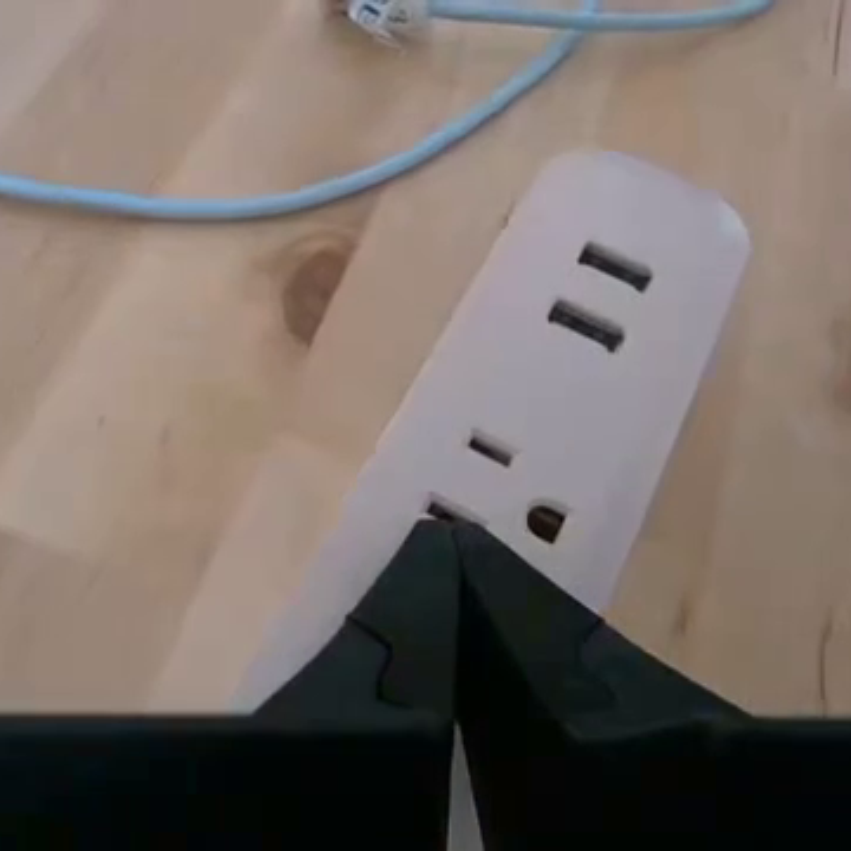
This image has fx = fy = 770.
Measured left/right from the fingertips, the white power strip seen at (x=525, y=445) sits 1.7 centimetres to the right.
The forward offset of the white power strip seen at (x=525, y=445) from the gripper's fingertips along the approach axis is 3.8 centimetres.
From the hand camera's perspective, the white power strip seen at (x=525, y=445) is offset from the gripper centerline by 0.4 centimetres up.
